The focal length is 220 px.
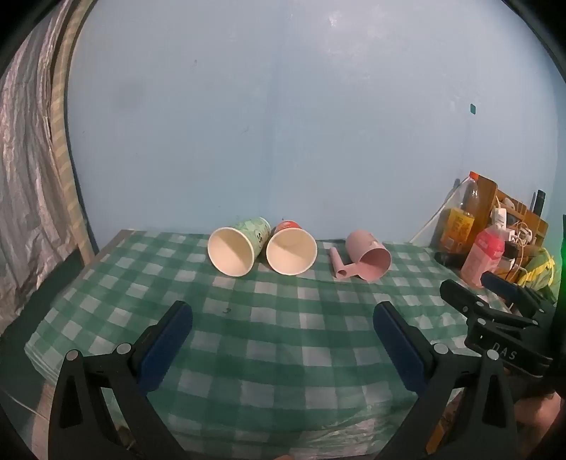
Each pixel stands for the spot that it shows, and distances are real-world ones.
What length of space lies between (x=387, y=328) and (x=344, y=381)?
0.180 m

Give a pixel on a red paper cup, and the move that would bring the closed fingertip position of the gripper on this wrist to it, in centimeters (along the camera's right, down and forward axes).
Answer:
(290, 252), offset (1.9, -0.8, 29.7)

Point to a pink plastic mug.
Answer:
[367, 260]

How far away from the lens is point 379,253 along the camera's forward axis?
408 millimetres

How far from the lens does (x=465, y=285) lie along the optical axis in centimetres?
39.5

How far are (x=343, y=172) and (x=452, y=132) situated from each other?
371 mm

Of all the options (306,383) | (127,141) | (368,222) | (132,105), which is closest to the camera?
(306,383)

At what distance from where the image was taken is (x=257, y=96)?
362mm

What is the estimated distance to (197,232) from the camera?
0.484 meters

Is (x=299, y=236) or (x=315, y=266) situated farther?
(x=315, y=266)

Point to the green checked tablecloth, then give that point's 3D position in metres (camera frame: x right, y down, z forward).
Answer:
[283,335], at (0.003, 0.129, 0.268)

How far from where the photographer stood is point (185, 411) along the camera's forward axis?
0.501 feet

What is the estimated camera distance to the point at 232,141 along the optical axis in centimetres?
40.2

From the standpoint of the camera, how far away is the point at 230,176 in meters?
0.435

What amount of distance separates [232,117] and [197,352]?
40.9cm

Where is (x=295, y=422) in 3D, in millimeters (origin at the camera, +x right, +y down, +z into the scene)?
(14, 186, 162)

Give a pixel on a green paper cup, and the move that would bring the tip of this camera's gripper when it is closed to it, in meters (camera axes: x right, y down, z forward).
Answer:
[236, 249], offset (-0.082, -0.014, 0.268)

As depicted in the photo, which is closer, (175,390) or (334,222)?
(175,390)

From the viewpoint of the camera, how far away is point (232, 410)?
16.6 cm

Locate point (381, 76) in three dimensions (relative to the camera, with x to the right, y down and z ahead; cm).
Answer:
(22.3, -36.0, 34.5)

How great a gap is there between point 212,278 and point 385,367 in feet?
0.986
